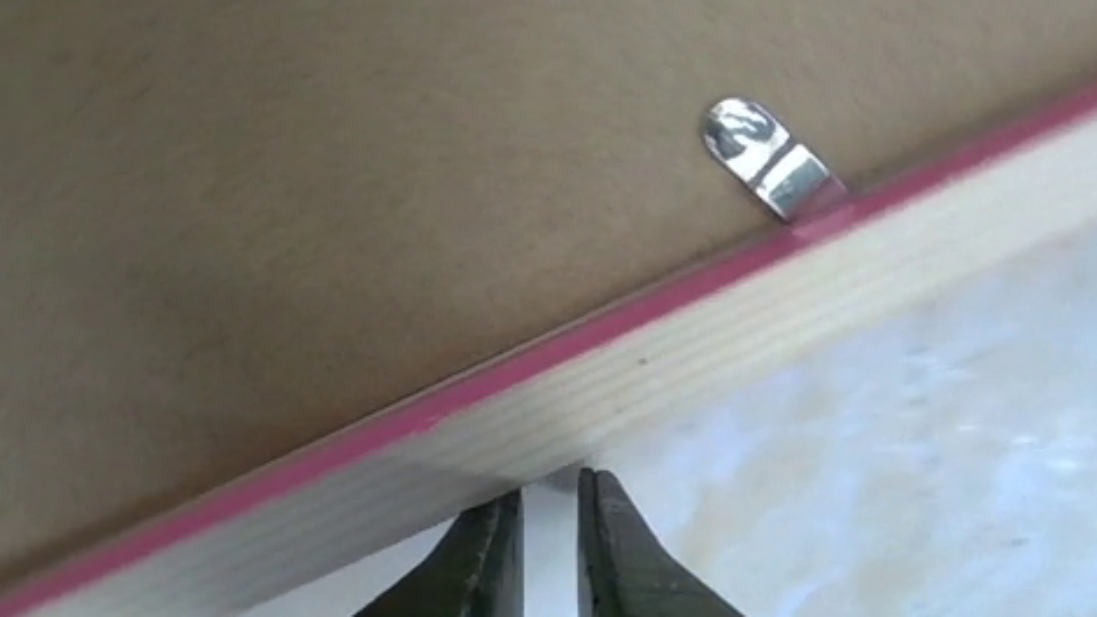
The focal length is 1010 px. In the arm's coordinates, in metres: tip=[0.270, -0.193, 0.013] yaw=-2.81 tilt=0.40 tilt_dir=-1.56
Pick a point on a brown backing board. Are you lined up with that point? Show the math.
Brown backing board: at (101, 133)
Spot straight below the gripper: (546, 489)
Offset right in the image ≈ -0.052 m
Offset up in the image ≈ 0.057 m
Image right, in the arm's axes = (cos(yaw), sin(yaw)) = (cos(-2.81), sin(-2.81)) = (-0.946, -0.326)
Image up, in the arm's axes = (-sin(yaw), cos(yaw)) = (0.326, -0.946)
Move = offset right · image right + offset up · image up = -0.052 · (-0.946, -0.326) + 0.057 · (0.326, -0.946) = (0.068, -0.037) m
Target = tip + move = (0.270, -0.193) + (0.068, -0.037) = (0.338, -0.230) m
Distance to move = √(0.068² + (-0.037)²) = 0.077 m
Lined up (within 0.02 m)? 0.077 ≥ 0.02, so no
